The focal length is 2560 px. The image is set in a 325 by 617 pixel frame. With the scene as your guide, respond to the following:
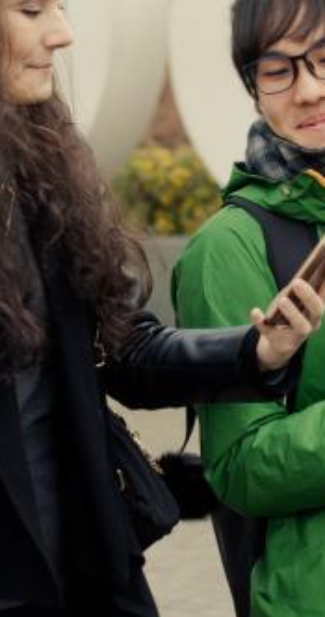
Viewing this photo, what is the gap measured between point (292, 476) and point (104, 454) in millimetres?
267

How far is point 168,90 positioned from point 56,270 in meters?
21.5

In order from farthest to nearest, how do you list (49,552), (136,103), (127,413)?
(136,103) > (127,413) > (49,552)

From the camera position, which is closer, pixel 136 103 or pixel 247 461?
pixel 247 461

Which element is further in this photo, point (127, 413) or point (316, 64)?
point (127, 413)

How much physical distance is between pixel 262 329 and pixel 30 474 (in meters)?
0.37

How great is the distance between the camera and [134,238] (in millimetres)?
3603

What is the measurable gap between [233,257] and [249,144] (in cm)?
20

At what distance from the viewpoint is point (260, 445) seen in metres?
3.49

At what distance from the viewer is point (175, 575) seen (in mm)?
9309

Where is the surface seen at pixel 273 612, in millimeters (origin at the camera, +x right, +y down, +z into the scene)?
(154, 421, 3529)

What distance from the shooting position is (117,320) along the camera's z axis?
3.46m

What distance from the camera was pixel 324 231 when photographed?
11.9ft

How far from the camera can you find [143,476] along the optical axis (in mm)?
3524

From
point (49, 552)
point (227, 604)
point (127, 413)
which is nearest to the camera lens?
point (49, 552)

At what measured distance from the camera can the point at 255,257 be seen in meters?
3.61

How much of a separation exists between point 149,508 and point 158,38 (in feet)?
42.1

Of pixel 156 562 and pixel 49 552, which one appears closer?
pixel 49 552

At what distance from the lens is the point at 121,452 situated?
3506 mm

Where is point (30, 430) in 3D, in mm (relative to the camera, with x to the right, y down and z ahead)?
(-174, 160, 3366)

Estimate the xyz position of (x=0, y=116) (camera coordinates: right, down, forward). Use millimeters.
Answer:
(-209, -249, 3328)

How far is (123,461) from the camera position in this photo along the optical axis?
350 cm

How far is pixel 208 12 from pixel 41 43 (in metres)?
12.7
